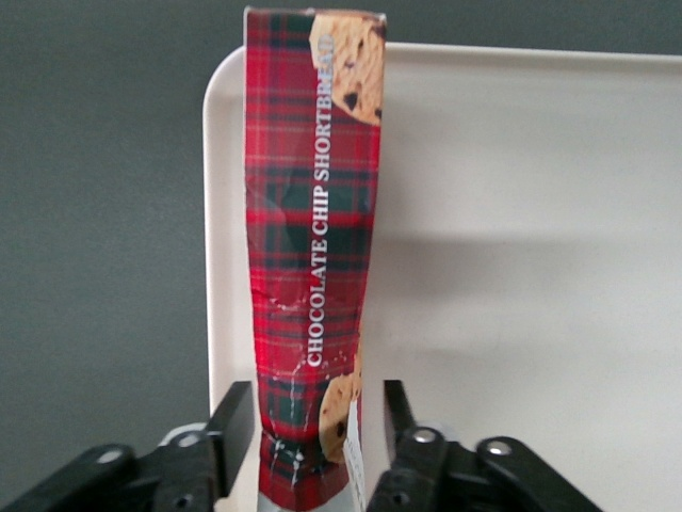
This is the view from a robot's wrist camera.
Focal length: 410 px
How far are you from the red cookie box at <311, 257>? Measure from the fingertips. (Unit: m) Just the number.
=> 0.065
